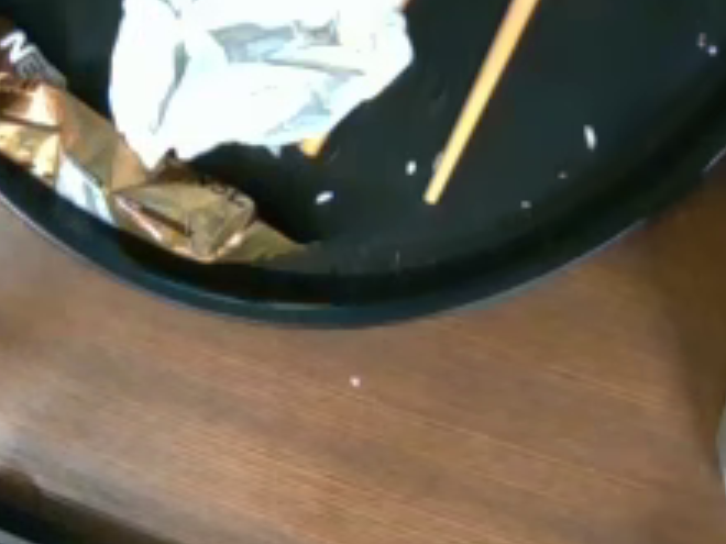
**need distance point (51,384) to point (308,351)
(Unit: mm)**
Around 110 mm, point to point.

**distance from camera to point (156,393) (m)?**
Somewhere near 0.403 m.

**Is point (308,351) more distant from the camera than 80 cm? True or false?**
false

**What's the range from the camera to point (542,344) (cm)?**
About 35.3 cm from the camera.

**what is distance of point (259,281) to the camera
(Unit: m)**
Estimated at 0.364 m.

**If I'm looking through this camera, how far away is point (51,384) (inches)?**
The depth is 16.5 in.

